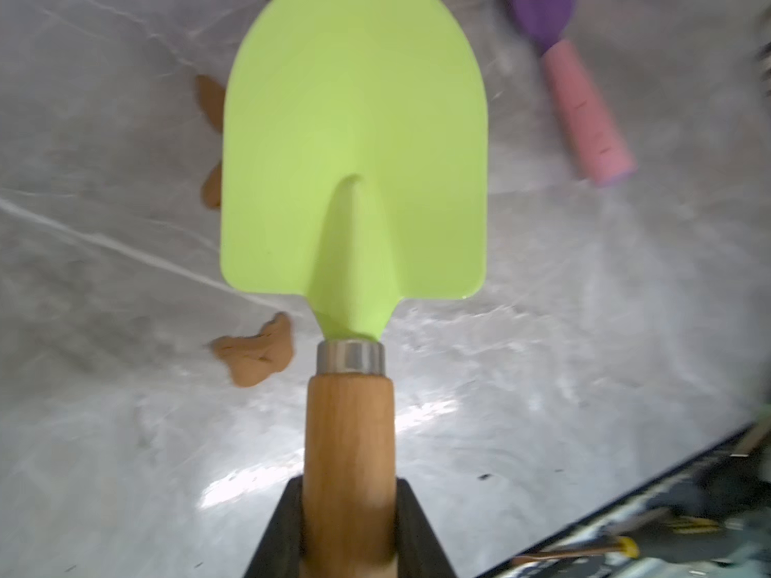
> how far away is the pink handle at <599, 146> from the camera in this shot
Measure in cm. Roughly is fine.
Around 24 centimetres.
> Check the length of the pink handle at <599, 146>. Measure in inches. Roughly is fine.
I make the pink handle at <599, 146> about 4 inches.
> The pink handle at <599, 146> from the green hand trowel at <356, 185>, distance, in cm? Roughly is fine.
Around 24 centimetres.
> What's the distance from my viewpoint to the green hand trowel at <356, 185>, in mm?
Roughly 94 millimetres.
